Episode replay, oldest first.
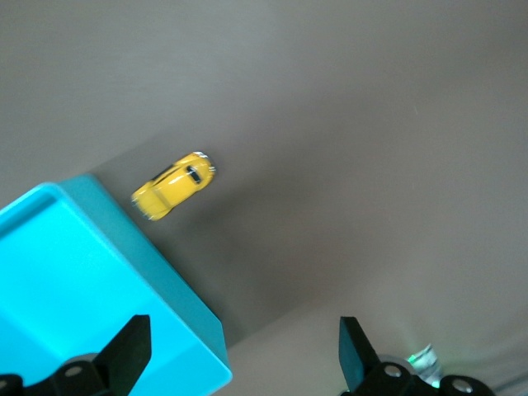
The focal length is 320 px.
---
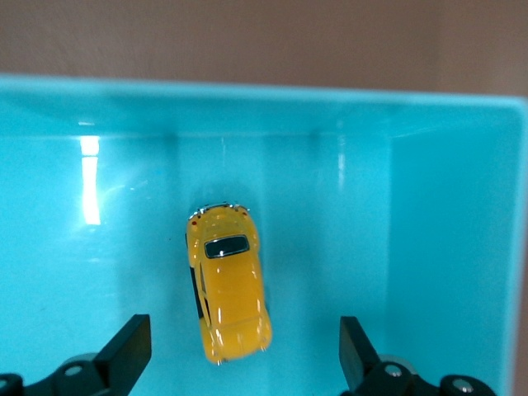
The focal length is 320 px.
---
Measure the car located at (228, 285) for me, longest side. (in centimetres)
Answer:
8.1 centimetres.
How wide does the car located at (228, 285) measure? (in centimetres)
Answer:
3.5 centimetres.
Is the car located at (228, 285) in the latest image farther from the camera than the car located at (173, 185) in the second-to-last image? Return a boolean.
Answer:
False
